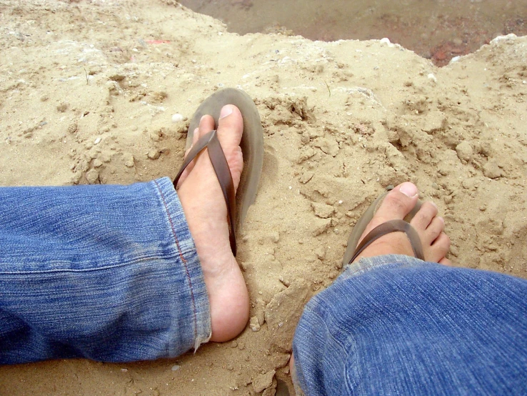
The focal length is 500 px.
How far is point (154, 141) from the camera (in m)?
0.52
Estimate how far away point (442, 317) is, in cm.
31.7
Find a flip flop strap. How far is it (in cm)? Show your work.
Location: (219, 173)
Opposite edges: (202, 136), (235, 254)
Apparent size = sqrt((235 - 202)^2 + (254 - 136)^2) = 123 px
Physical size: about 12.1 cm
Depth = focal length * physical size / apparent size = 500 * 12.1 / 123 = 49.2 cm
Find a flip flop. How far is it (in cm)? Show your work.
Location: (219, 158)
Opposite edges: (223, 89), (235, 255)
Apparent size = sqrt((235 - 223)^2 + (255 - 89)^2) = 166 px
Physical size: about 16.8 cm
Depth = focal length * physical size / apparent size = 500 * 16.8 / 166 = 50.6 cm
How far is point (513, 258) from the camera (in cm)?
48.3
